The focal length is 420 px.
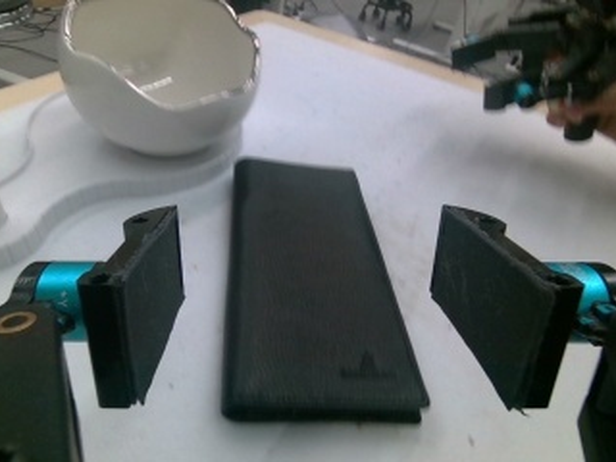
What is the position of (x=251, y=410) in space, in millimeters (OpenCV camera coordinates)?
(-25, 79, 181)

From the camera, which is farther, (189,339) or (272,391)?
(189,339)

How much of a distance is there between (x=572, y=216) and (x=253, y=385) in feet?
1.045

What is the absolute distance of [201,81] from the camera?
32.7 centimetres

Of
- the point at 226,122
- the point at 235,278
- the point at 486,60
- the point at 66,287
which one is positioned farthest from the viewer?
the point at 486,60

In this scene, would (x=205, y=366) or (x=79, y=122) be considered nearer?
(x=205, y=366)

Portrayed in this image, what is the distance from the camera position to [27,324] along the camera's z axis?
0.208ft

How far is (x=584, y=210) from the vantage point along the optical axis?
0.379 metres

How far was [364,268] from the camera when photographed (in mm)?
250

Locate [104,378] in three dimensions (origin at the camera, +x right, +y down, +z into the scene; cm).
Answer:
(-3.7, 2.7, 7.4)

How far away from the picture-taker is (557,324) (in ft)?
0.245

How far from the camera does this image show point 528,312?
79mm

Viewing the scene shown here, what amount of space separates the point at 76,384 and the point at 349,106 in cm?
36.7

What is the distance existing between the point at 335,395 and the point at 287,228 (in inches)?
4.28

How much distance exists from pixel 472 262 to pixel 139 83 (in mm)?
308

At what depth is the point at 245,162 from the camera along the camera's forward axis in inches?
11.90

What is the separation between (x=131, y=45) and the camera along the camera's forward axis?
0.304 metres
